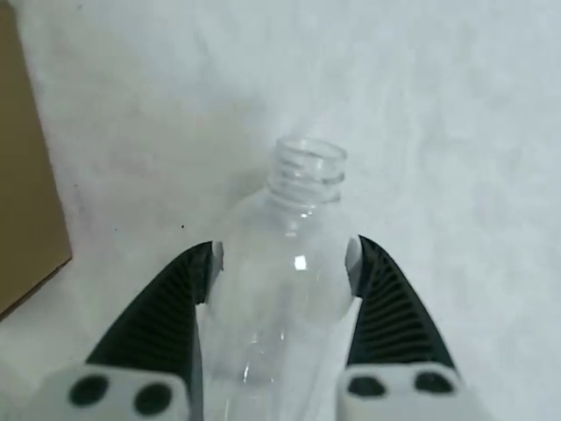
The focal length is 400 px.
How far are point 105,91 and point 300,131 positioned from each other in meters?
0.067

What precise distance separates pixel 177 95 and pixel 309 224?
0.063 metres

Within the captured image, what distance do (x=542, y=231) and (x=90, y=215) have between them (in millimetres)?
163

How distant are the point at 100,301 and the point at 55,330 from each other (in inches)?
0.98

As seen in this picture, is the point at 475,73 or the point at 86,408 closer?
the point at 86,408

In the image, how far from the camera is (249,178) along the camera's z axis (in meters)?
0.141

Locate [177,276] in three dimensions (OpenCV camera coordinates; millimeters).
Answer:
(-28, 20, 113)

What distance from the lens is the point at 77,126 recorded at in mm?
139

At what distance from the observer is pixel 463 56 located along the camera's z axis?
126mm

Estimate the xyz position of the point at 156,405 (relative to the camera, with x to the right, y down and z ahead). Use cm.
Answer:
(-2.1, 3.6, 7.1)

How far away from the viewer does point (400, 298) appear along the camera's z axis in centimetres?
10.3

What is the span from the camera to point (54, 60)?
0.133 m

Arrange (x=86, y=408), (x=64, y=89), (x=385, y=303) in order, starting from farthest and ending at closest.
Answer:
(x=64, y=89) > (x=385, y=303) > (x=86, y=408)

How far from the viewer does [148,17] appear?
12.8 cm

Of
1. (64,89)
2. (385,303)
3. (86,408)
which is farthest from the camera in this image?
(64,89)

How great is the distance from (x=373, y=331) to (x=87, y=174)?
0.364ft

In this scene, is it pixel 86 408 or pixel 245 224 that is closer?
pixel 86 408

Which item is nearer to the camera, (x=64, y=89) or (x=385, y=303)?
(x=385, y=303)

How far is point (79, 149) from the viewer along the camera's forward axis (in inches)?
5.56

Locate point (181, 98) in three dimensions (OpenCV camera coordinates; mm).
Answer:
(-32, -36, 134)

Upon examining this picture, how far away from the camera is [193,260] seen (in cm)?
12.1

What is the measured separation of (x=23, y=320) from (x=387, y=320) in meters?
0.147

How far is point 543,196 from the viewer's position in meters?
0.137
